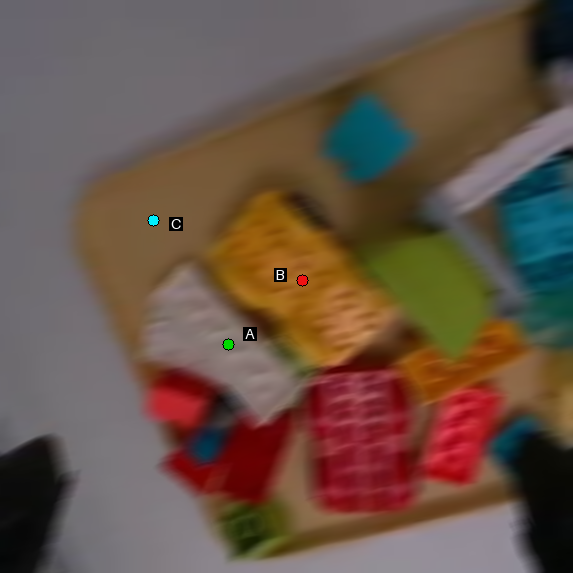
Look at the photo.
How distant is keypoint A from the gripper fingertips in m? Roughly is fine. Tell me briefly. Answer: Straight-line range from the fingertips to keypoint A: 0.17 m.
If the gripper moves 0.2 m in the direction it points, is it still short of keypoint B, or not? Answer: no
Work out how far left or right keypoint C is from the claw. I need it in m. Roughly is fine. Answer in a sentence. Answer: To line the gripper up with keypoint C, it needs to move 0.08 m left.
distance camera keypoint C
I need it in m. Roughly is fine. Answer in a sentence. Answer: From the look of it, keypoint C is 0.27 m from the camera.
